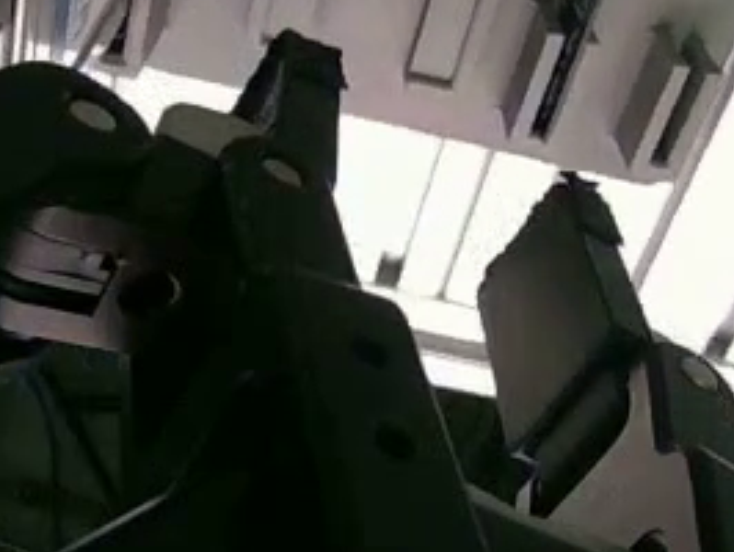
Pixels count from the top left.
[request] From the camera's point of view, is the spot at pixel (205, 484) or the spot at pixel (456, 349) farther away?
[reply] the spot at pixel (456, 349)
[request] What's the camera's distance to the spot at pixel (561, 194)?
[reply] 0.152 meters
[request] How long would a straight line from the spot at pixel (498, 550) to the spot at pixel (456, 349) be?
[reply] 0.303 meters
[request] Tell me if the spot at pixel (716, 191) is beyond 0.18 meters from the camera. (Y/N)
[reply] Y
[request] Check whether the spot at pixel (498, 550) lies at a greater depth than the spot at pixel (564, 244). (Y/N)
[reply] N
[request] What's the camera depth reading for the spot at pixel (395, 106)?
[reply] 0.325 meters
